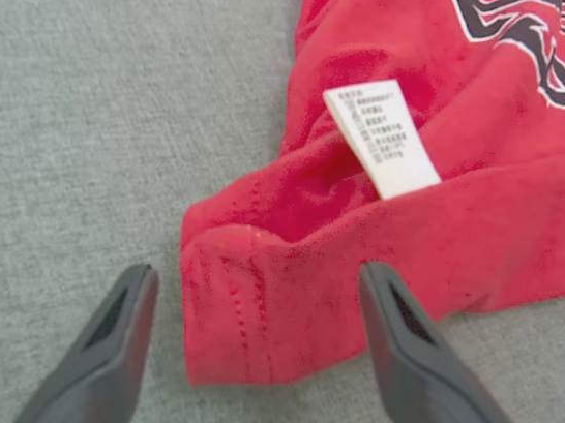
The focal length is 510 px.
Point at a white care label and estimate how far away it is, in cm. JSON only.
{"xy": [367, 106], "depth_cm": 13.2}
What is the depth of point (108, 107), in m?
0.15
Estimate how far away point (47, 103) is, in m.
0.15
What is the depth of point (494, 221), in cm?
14.2
